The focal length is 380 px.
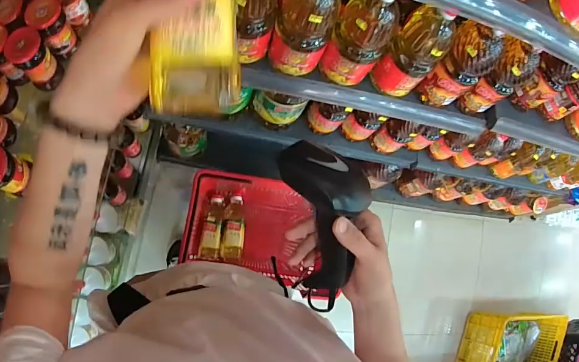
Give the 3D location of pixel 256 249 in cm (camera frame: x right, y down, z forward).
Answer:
(-11.3, 25.3, 137.5)

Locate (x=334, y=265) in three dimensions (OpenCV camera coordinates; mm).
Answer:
(52, 93, 403)

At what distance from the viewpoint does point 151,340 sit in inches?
13.54

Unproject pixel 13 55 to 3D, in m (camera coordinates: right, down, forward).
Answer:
(-0.428, -0.191, 0.449)

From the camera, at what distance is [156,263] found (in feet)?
5.469

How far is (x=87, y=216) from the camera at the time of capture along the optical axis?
0.322m

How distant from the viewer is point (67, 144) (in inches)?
9.71

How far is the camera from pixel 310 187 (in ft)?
1.220

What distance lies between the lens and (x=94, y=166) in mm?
289

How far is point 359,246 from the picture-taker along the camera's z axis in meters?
0.373

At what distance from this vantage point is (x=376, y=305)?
0.410 metres

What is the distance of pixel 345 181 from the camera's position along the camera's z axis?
0.365 metres
